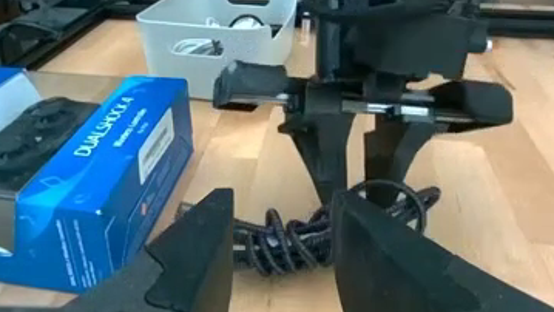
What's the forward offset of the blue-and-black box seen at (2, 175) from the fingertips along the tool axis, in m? 0.181 metres
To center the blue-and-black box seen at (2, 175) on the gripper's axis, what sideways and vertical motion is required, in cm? 15.6 centimetres to the left, 7.8 centimetres down
